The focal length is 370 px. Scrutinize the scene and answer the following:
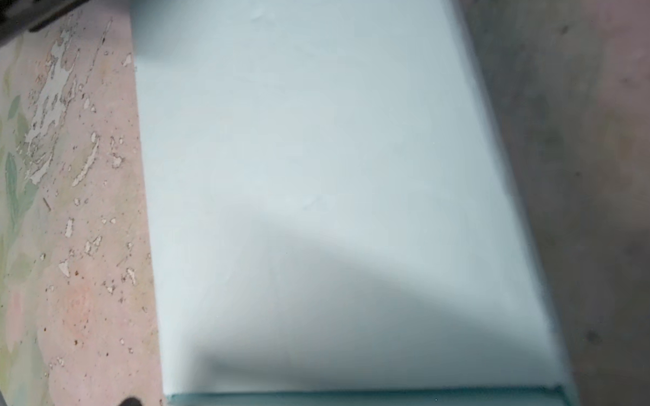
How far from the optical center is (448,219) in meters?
0.074

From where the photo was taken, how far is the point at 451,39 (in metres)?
0.077

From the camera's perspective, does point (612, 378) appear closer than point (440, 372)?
No

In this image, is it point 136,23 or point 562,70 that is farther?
point 136,23

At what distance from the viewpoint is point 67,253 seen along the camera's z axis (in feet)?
0.727

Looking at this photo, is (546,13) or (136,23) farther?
(136,23)

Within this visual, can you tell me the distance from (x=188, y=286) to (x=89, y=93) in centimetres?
19.1

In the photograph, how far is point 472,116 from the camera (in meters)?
0.074

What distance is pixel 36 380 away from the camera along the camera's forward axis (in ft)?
0.750

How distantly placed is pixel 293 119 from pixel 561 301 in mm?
78

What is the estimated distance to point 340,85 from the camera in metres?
0.086

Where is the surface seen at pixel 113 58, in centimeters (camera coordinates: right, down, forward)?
(-13.2, -8.4, 21.2)

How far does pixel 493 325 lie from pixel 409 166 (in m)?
0.031

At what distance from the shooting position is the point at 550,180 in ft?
0.337

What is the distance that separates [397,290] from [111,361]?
0.184 m

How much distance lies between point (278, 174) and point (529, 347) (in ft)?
0.197

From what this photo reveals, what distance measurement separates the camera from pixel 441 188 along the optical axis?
0.075 metres

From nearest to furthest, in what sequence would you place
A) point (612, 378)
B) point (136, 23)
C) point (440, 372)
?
point (440, 372), point (612, 378), point (136, 23)

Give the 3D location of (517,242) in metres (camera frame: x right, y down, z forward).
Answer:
(0.033, 0.006, 0.069)

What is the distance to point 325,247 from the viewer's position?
0.084 metres

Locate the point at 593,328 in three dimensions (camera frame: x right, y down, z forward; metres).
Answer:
(0.062, 0.028, 0.096)

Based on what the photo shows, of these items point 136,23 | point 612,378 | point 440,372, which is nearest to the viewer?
point 440,372

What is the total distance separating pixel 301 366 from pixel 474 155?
55 millimetres
